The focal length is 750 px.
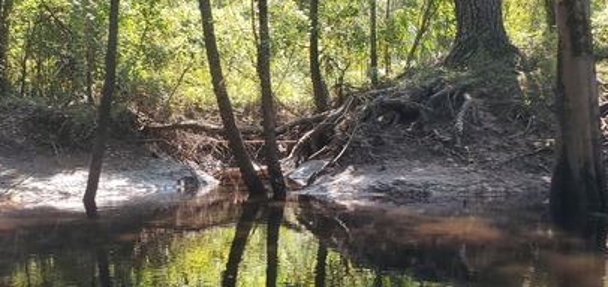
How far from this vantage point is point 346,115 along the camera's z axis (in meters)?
17.7

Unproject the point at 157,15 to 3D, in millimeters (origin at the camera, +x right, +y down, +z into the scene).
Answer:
(-3562, -3123, 18227)

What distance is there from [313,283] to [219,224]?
13.9ft

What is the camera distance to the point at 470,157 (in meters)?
15.6

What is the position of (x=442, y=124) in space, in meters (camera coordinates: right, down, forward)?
(3.07, -0.42, 16.68)

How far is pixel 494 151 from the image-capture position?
15.7 metres

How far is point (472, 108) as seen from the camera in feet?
54.2

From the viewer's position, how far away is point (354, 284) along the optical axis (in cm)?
762

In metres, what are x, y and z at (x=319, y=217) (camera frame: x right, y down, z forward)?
(0.26, 1.21, 12.23)

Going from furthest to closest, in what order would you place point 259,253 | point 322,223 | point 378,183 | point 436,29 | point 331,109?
point 436,29
point 331,109
point 378,183
point 322,223
point 259,253

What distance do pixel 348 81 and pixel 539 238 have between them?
40.1 ft

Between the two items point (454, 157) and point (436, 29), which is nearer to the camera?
point (454, 157)

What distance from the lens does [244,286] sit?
767 centimetres

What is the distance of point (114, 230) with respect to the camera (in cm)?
1117

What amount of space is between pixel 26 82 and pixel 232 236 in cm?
1327

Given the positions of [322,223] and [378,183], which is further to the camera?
[378,183]

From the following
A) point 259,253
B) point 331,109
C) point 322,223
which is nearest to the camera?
point 259,253

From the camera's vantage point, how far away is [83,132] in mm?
18098

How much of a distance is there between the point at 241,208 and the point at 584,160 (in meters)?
5.91

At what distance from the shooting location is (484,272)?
8.00m

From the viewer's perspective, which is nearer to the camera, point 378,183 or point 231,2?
point 378,183

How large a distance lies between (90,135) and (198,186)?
3040mm

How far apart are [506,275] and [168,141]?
40.8ft
